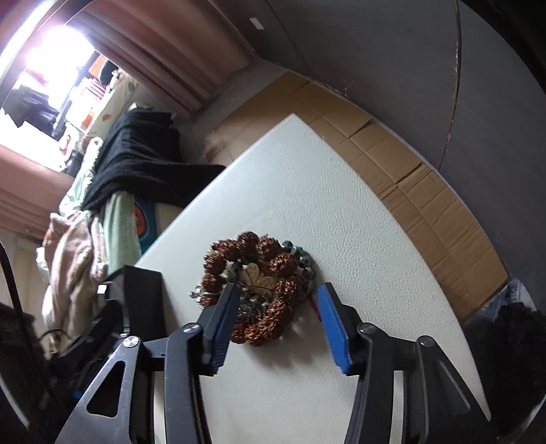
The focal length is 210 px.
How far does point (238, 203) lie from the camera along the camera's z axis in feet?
0.700

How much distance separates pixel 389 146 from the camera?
1.905ft

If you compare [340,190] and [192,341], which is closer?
[192,341]

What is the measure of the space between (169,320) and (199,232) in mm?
120

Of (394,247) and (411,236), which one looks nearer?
(394,247)

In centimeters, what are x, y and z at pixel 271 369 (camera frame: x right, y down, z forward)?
(-0.4, 11.2, 15.1)

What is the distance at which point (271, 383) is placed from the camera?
0.482 ft

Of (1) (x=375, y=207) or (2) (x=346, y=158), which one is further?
(2) (x=346, y=158)

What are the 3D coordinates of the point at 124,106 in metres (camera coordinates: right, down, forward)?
(-1.071, -0.907, 0.983)

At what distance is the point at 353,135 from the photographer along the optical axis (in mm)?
656

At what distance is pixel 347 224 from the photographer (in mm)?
152

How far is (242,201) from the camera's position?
21.1cm

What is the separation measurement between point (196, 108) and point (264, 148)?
137.7 centimetres

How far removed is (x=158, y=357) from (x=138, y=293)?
19.2 cm

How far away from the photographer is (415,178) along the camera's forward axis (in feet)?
1.701

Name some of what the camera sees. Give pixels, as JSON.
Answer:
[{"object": "brown bead bracelet", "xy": [260, 287]}]

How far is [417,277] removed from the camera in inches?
4.57

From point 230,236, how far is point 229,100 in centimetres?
127.2
